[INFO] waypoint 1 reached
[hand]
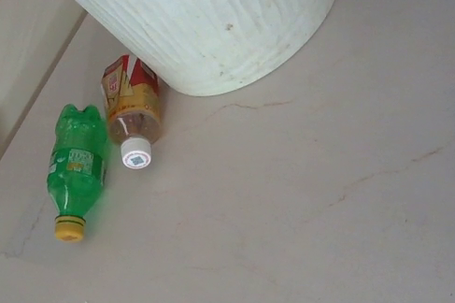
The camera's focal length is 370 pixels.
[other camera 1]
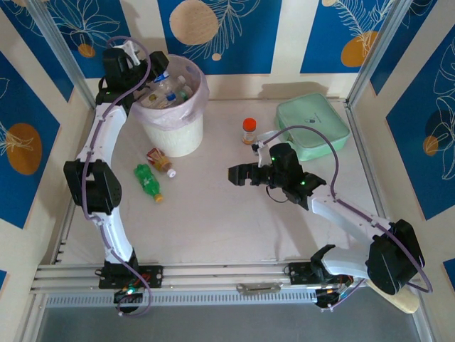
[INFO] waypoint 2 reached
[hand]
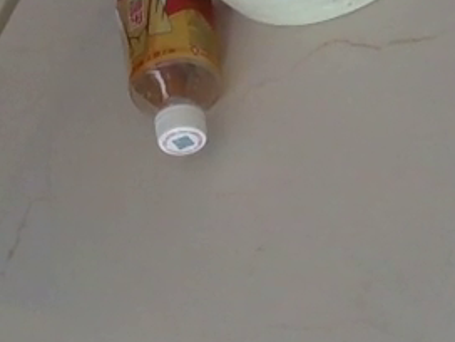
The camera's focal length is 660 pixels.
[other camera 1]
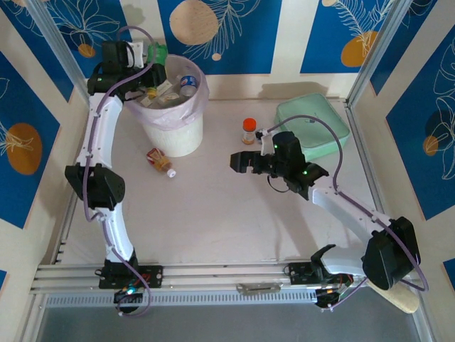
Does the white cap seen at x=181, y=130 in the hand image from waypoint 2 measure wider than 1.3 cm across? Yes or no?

Yes

